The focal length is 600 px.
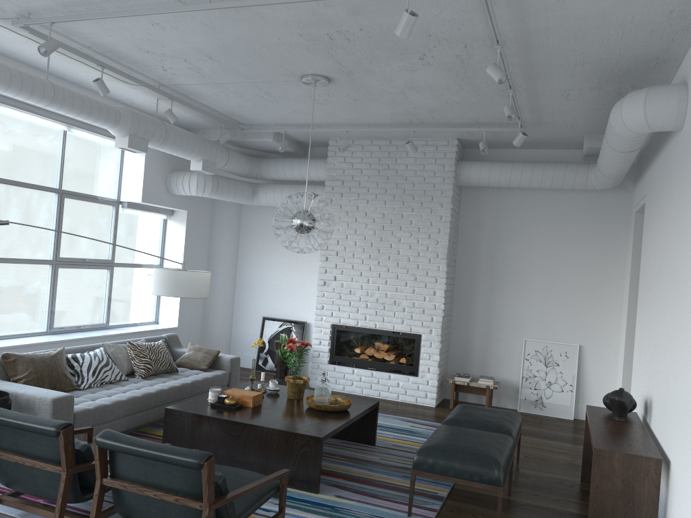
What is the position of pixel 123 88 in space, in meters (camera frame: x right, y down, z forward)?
(-2.28, -1.75, 6.14)

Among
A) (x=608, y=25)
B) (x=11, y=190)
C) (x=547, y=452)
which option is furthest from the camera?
(x=11, y=190)

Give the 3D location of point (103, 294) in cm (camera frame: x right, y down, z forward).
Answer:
(-1090, 160, 2696)

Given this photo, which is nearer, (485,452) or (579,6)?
(579,6)

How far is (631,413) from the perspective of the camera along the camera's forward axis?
15.5 feet

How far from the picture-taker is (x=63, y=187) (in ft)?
81.2

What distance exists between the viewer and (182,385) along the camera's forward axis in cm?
547

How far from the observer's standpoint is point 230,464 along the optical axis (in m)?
4.37

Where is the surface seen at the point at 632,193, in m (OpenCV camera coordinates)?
(3.35, -0.76, 6.97)

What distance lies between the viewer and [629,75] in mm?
4559

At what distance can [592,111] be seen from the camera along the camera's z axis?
5599 millimetres

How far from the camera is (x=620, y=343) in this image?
6995 mm

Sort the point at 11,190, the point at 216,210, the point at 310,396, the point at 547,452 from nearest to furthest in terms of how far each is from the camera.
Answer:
the point at 310,396
the point at 547,452
the point at 216,210
the point at 11,190

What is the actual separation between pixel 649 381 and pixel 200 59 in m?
4.43

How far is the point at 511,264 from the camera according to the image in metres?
7.45

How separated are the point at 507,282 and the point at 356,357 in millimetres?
2109

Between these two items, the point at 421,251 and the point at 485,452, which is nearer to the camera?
the point at 485,452

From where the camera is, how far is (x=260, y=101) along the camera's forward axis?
244 inches

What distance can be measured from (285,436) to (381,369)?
128 inches

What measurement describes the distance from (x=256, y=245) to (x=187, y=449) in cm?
603

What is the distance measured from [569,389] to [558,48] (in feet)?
14.4

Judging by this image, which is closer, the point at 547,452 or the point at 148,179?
the point at 547,452

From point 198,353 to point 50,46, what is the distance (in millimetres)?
3294
